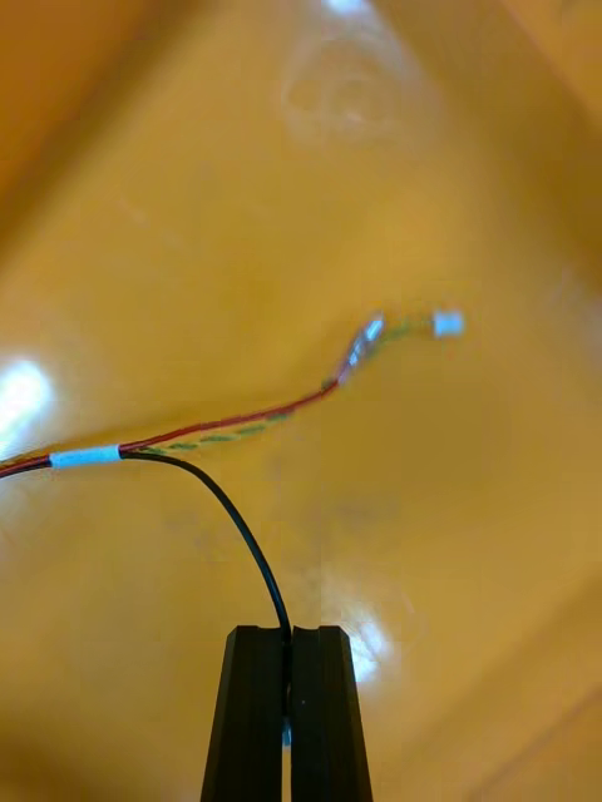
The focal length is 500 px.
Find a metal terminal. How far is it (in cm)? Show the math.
Location: (369, 338)
Edge pixels: (338, 382), (383, 315)
Size in the image = sqrt((383 - 338)**2 + (382 - 315)**2) = 81 px
Actual size ~ 2.5 cm
Depth = focal length * actual size / size in the image = 500 * 2.5 / 81 = 15.4 cm
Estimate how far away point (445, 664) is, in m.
0.184
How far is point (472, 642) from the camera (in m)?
0.182
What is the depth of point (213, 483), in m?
0.160
